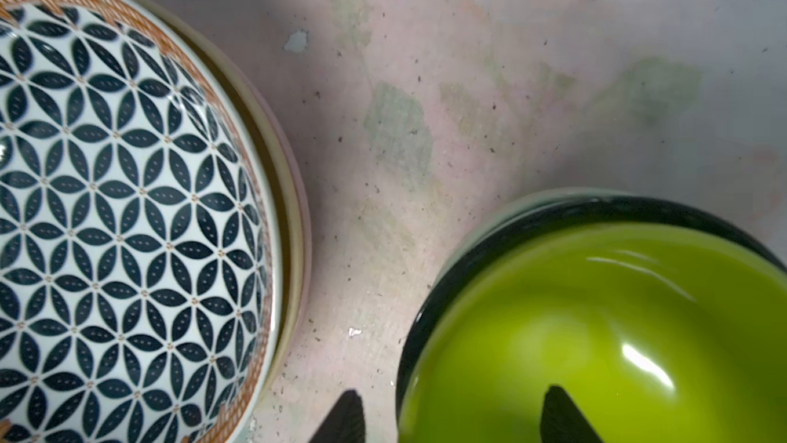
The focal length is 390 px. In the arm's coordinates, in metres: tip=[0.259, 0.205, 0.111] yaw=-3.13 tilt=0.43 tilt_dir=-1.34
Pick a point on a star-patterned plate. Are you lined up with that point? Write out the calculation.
Star-patterned plate: pixel (80, 274)
Spot straight below the gripper: (462, 284)
Error right in the picture ≈ -0.183 m
Error up in the picture ≈ 0.007 m
Picture right, in the arm's axes = (cos(yaw), sin(yaw)) = (cos(-3.13), sin(-3.13)) = (-1.000, -0.012)
Picture up, in the arm's axes = (-sin(yaw), cos(yaw)) = (0.012, -1.000)
Move = error right * picture right + error up * picture up = -0.183 * (-1.000, -0.012) + 0.007 * (0.012, -1.000) = (0.183, -0.005) m
Goal = tip + move = (0.259, 0.205) + (0.183, -0.005) = (0.442, 0.200) m
Distance to move = sqrt(0.183^2 + (-0.005)^2) = 0.183 m
Lined up (within 0.02 m)? 0.183 >= 0.02, so no
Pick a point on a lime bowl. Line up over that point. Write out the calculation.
Lime bowl: pixel (740, 388)
Spot straight below the gripper: (462, 284)
Error right in the picture ≈ 0.084 m
Error up in the picture ≈ -0.006 m
Picture right, in the arm's axes = (cos(yaw), sin(yaw)) = (cos(-3.13), sin(-3.13)) = (-1.000, -0.012)
Picture up, in the arm's axes = (-sin(yaw), cos(yaw)) = (0.012, -1.000)
Move = error right * picture right + error up * picture up = 0.084 * (-1.000, -0.012) + (-0.006) * (0.012, -1.000) = (-0.084, 0.005) m
Goal = tip + move = (0.259, 0.205) + (-0.084, 0.005) = (0.175, 0.210) m
Distance to move = sqrt((-0.084)^2 + 0.005^2) = 0.084 m
Lined up to begin with (within 0.02 m)? 0.084 >= 0.02, so no
